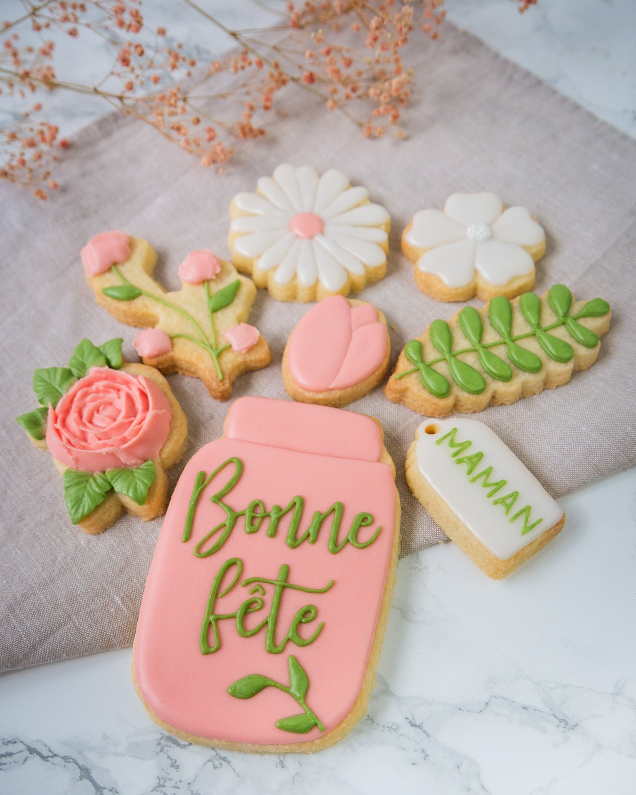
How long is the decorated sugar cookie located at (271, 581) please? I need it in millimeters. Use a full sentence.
The estimated length of the decorated sugar cookie located at (271, 581) is 114 mm.
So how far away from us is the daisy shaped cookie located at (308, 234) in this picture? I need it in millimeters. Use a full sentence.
In this image, the depth of the daisy shaped cookie located at (308, 234) is roughly 371 mm.
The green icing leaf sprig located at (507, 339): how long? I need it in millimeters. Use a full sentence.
Tip to tip, the green icing leaf sprig located at (507, 339) measures about 82 mm.
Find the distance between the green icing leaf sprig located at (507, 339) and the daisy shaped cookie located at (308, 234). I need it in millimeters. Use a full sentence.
The green icing leaf sprig located at (507, 339) and the daisy shaped cookie located at (308, 234) sit about 89 mm from each other.
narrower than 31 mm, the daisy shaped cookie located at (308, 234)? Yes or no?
No
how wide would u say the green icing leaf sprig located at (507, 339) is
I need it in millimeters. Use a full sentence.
The estimated width of the green icing leaf sprig located at (507, 339) is 29 mm.
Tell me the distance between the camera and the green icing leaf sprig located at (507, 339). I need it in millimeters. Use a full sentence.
The green icing leaf sprig located at (507, 339) sits 345 mm from the camera.
